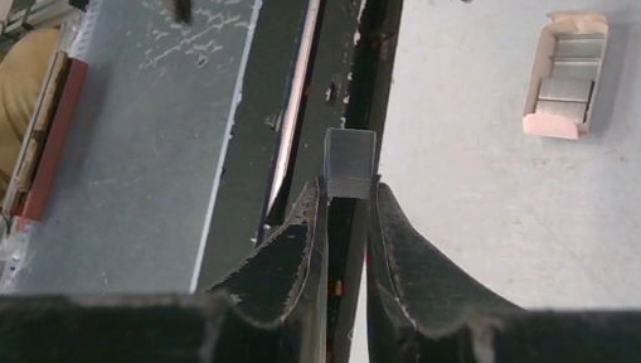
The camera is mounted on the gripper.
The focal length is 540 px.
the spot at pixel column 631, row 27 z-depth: 26.0cm.
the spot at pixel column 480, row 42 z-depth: 31.9cm.
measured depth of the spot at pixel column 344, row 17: 40.4cm.
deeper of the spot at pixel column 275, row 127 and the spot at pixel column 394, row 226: The spot at pixel column 275, row 127.
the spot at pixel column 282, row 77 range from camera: 42.7cm.
